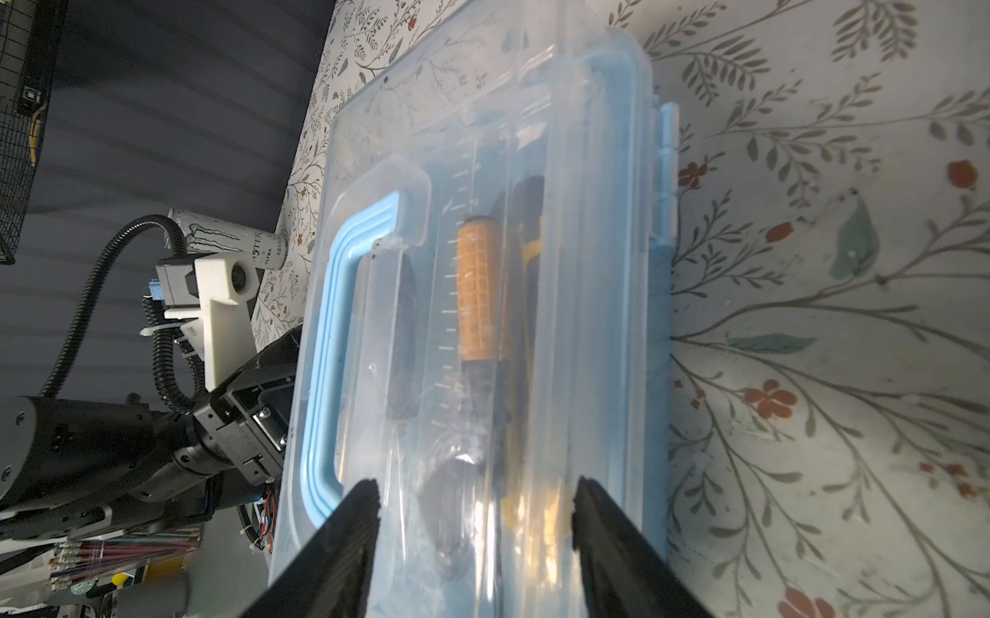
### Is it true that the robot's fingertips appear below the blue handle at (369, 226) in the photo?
yes

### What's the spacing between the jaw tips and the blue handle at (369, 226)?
4.4 inches

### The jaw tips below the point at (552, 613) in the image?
no

